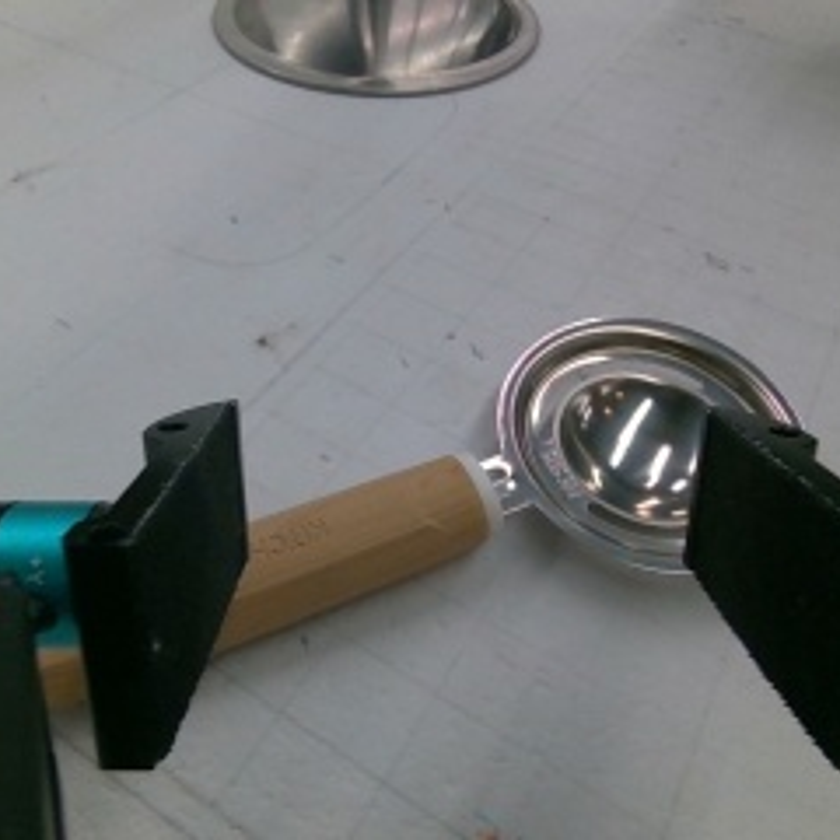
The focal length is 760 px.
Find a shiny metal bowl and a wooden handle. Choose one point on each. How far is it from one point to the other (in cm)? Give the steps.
Shiny metal bowl: at (372, 47), depth ≈ 31.9 cm
Wooden handle: at (341, 547), depth ≈ 15.0 cm
Offset in the image plane ≈ 18.2 cm
Depth offset = 31.9 - 15.0 = 16.9 cm
Total distance = √(offset in the image plane² + depth offset²) = √(18.2² + 16.9²) = 24.8 cm
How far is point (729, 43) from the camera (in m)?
0.350
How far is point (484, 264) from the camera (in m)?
0.237
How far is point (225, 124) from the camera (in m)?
0.283
